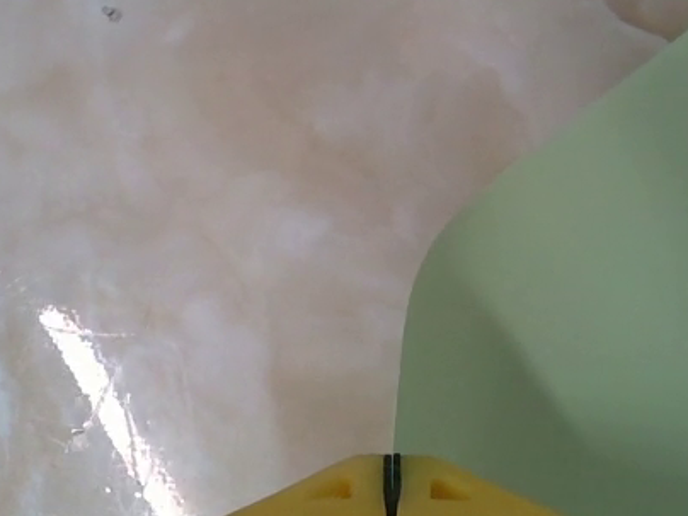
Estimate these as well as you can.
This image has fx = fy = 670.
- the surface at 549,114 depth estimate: 135 millimeters
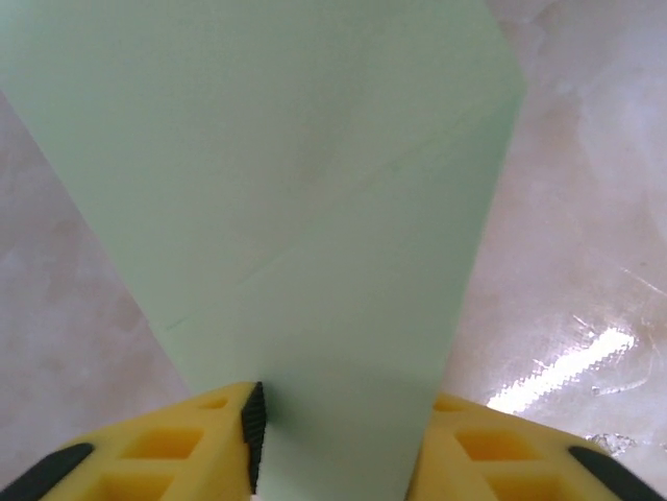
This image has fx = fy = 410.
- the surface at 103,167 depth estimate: 115 millimeters
